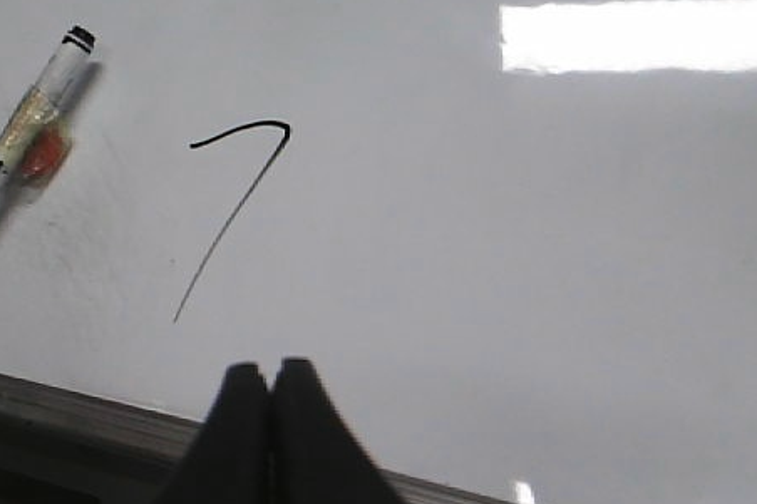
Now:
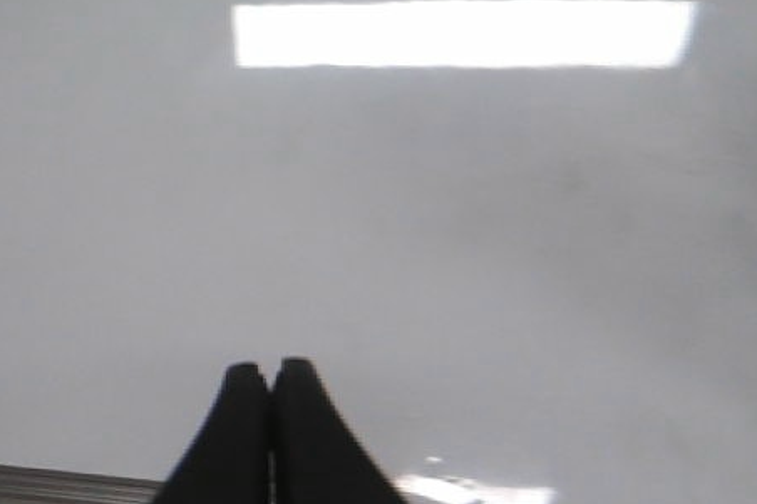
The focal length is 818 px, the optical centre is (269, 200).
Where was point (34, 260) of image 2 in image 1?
[355, 259]
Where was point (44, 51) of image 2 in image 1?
[367, 60]
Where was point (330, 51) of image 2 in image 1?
[673, 55]
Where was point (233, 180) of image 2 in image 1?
[559, 189]
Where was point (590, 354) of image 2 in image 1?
out of view
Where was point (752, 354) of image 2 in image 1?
out of view
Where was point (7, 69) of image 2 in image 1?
[332, 78]
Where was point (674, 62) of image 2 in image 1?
out of view
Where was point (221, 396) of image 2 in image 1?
on the gripper
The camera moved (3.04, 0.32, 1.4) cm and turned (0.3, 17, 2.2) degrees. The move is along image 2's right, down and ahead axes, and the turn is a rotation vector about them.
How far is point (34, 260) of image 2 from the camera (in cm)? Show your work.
In image 1: (355, 259)
Lens distortion: small
Corrected for the turn = (355, 259) rotated by (-0.3, -17, -2.2) degrees = (112, 265)
Disparity in x = 112 - 34 = 78 px
Pixels from centre = 112 - 269 = -157 px
Depth = (focal length * move right - pixels from centre * move ahead) / disparity = (818 * 3.04 - (-157) * 1.4) / 78 = (2486.72 - (-219.8)) / 78 = 2706.52 / 78 = 34.7 cm
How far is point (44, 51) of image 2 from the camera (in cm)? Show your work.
In image 1: (367, 60)
Lens distortion: small
Corrected for the turn = (367, 60) rotated by (-0.3, -17, -2.2) degrees = (117, 64)
Disparity in x = 117 - 44 = 73 px
Pixels from centre = 117 - 269 = -152 px
Depth = (focal length * move right - pixels from centre * move ahead) / disparity = (818 * 3.04 - (-152) * 1.4) / 73 = (2486.72 - (-212.8)) / 73 = 2699.52 / 73 = 37.0 cm
